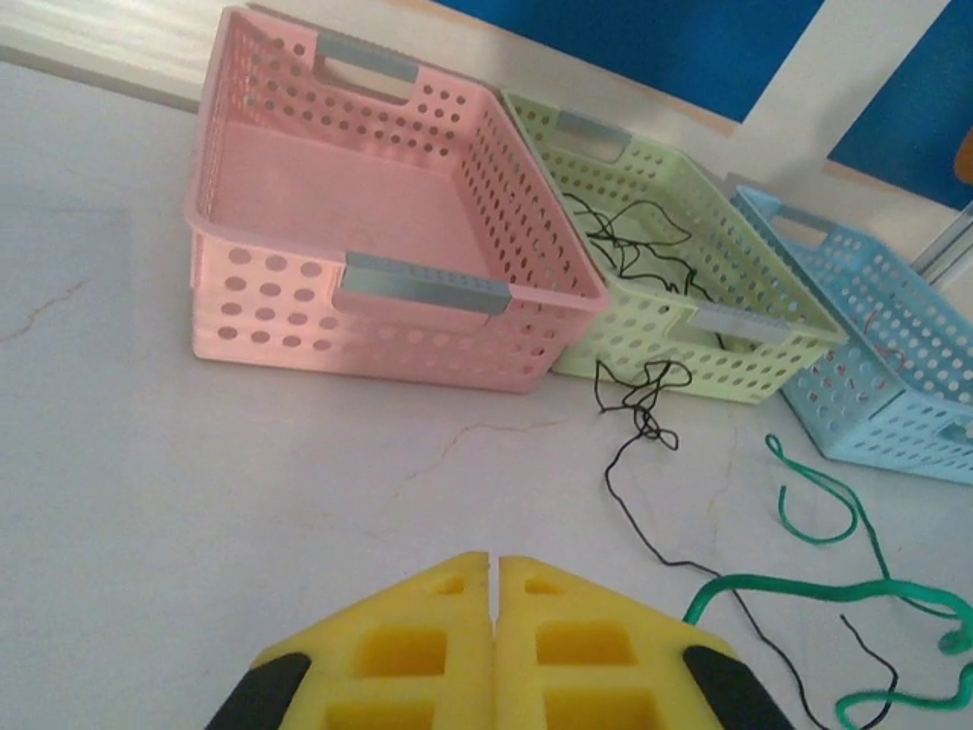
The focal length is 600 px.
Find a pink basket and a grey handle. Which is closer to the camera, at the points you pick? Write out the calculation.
Pink basket: at (380, 236), depth ≈ 42.5 cm
Grey handle: at (370, 274), depth ≈ 25.7 cm
Depths: 25.7 < 42.5
Closer to the camera: grey handle
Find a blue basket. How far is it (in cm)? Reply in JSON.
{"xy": [887, 402], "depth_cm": 40.2}
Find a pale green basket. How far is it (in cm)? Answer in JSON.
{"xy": [771, 326], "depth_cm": 37.1}
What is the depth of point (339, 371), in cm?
31.4
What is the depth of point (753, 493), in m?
0.385
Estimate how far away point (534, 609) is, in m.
0.073
